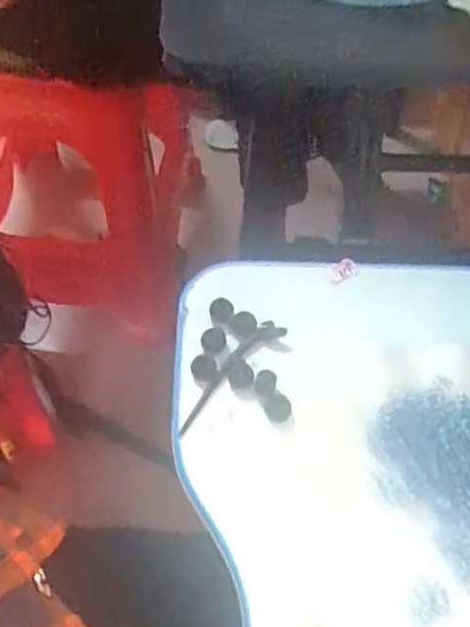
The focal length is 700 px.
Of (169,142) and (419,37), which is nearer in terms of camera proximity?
(419,37)

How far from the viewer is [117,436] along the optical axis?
1.218m

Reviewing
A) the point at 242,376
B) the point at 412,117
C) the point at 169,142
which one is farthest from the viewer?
the point at 169,142

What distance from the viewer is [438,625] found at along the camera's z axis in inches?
14.14

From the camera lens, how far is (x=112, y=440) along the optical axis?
1.219 m

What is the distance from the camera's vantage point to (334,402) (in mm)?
422

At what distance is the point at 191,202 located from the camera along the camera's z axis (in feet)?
4.423

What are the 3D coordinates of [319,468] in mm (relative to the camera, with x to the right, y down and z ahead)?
(48, 88, 406)

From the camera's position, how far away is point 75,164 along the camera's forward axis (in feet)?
4.924

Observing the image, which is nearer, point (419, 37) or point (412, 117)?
point (419, 37)

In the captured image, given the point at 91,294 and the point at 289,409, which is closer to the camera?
the point at 289,409

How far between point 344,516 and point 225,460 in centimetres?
7.2

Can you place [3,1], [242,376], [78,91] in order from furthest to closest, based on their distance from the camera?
[78,91] > [3,1] > [242,376]

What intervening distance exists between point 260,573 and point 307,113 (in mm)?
411

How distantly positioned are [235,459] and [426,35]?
0.350 metres

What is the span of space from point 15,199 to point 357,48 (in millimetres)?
984

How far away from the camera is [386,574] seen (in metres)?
0.375

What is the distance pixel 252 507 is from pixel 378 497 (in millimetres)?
70

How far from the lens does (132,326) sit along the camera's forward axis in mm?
1160

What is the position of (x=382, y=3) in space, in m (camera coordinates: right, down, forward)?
(0.104, -0.219, 0.492)

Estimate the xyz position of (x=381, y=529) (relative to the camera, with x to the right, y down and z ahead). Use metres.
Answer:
(0.080, 0.117, 0.388)

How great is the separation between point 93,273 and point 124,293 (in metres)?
0.061

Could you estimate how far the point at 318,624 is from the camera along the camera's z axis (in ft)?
1.190
